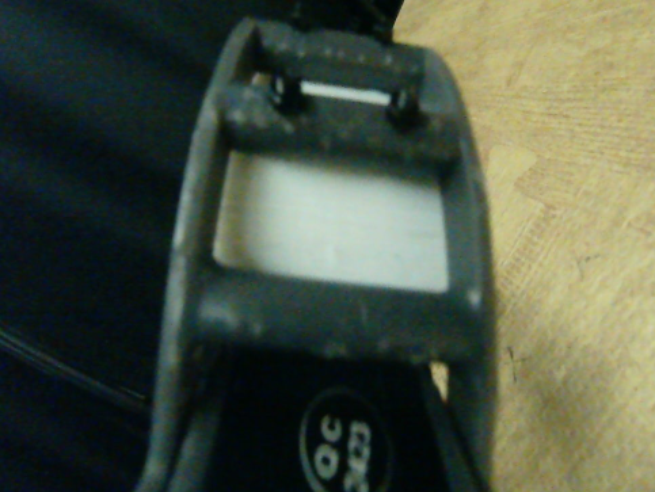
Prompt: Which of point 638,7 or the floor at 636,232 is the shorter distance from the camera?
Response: The floor at 636,232 sits closer.

